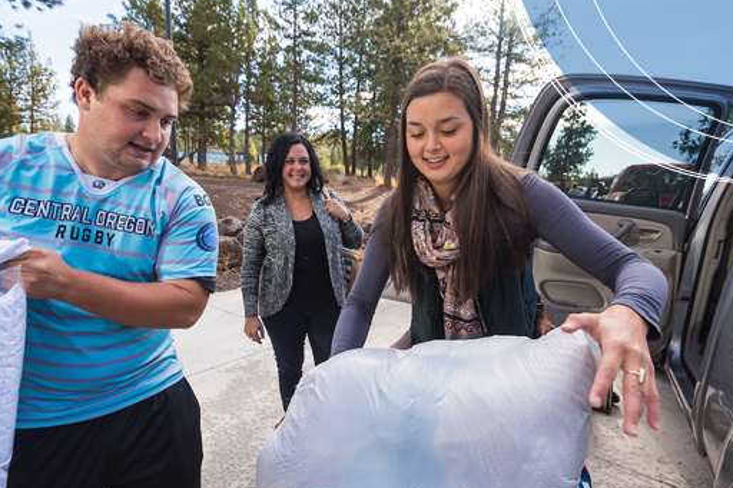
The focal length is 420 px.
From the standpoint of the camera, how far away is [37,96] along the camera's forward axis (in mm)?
28368

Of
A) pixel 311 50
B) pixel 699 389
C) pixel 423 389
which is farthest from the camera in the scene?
pixel 311 50

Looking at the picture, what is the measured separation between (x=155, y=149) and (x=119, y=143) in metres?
0.10

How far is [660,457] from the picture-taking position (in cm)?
236

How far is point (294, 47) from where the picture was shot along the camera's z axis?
77.9 ft

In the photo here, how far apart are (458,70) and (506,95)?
394cm

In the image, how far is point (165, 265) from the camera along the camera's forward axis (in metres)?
1.22

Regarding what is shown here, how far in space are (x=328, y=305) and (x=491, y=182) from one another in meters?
1.62

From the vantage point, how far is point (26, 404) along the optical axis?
1.14m

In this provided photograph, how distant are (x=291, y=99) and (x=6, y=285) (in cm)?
2637

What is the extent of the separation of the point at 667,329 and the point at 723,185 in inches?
38.9

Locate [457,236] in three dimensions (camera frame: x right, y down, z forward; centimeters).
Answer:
(28, -2, 130)

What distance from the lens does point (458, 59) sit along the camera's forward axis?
132 centimetres

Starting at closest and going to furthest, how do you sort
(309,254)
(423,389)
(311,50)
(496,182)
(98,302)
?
(423,389) < (98,302) < (496,182) < (309,254) < (311,50)

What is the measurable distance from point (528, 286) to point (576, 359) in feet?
2.10

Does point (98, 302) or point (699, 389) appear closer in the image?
point (98, 302)

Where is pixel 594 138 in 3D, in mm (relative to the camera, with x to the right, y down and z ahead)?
(1611, -745, 2950)

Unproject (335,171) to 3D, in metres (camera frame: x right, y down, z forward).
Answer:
(-2.15, -5.13, 29.67)

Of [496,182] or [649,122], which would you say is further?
[649,122]

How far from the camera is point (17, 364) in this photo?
0.94m

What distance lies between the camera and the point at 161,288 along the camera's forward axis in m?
1.16

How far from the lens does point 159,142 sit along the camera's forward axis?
1.27 m

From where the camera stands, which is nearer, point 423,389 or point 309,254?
point 423,389
